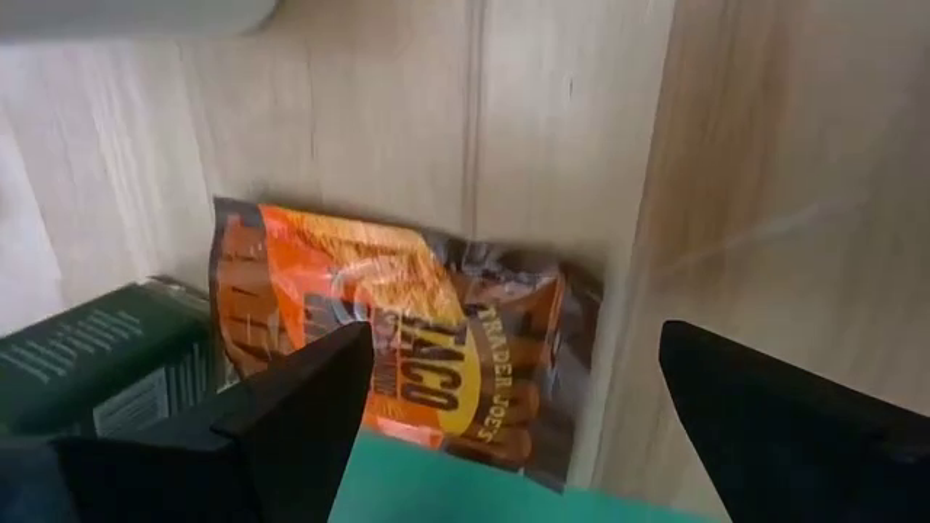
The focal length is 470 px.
Q1. what in-plane offset gets the end effector aligned with the orange packet seen at <409, 349> in the wrist cam view
[mm]
A1. Left: 28 mm, down: 17 mm.

